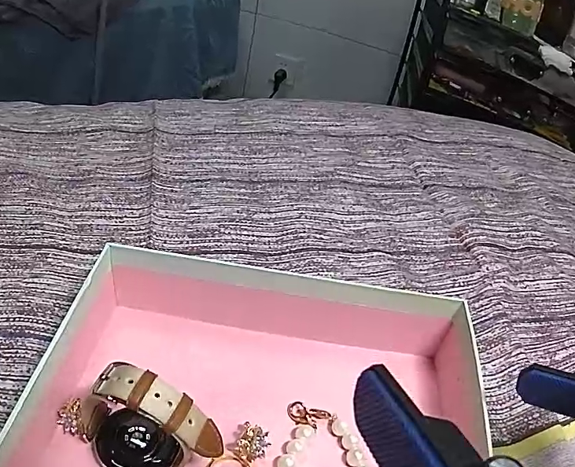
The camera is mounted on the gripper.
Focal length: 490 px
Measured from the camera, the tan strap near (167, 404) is 17.4 cm away.
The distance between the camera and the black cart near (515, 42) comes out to 73.5 cm.
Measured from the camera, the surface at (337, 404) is 24.8 cm away.
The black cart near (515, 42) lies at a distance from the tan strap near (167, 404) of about 82.4 cm.
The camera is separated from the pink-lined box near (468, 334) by 23.6 cm.
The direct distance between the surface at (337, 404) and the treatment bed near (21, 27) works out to 90.3 cm.
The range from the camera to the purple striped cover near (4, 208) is 31.9 cm.
